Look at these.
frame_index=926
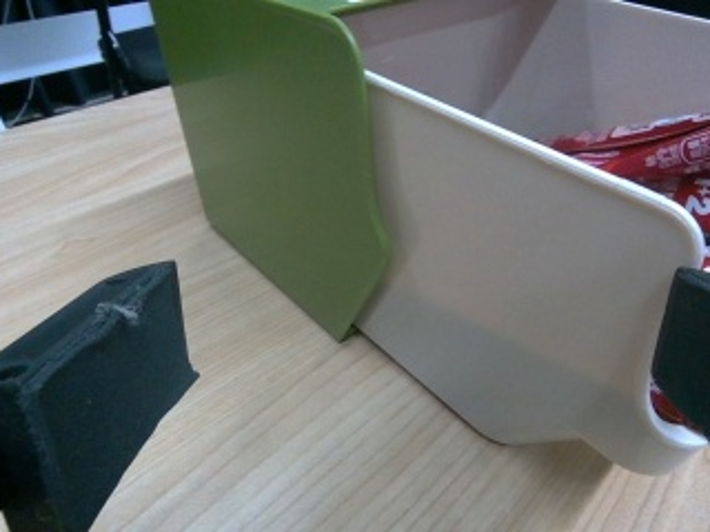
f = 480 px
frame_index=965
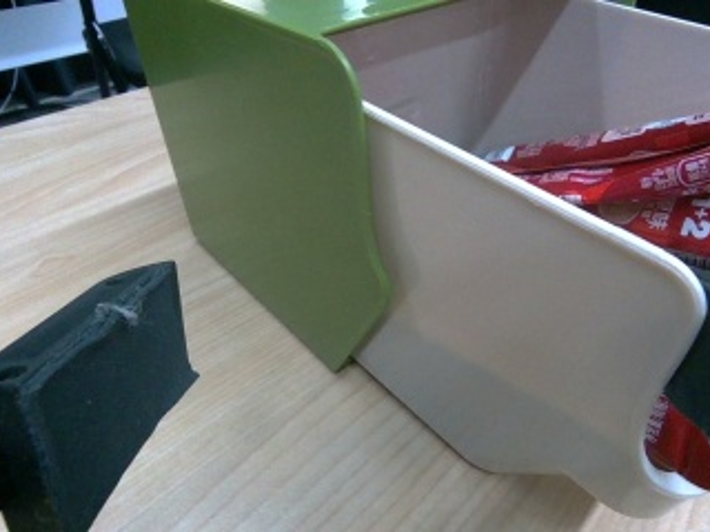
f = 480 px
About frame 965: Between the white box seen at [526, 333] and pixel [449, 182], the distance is 3.4 cm.
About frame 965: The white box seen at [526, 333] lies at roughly 9.7 cm from the camera.
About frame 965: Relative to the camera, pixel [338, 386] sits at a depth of 19.2 cm.
